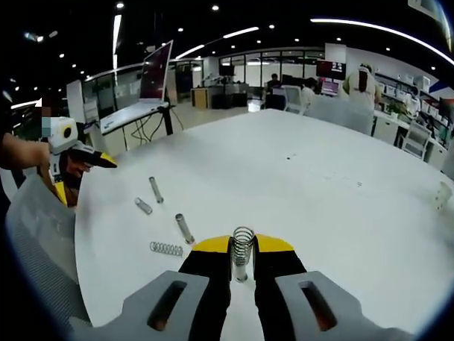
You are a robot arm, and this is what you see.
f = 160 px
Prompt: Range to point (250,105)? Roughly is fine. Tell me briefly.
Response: About 529 cm.

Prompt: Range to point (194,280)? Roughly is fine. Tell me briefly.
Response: About 5 cm.

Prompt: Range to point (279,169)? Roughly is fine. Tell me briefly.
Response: About 39 cm.

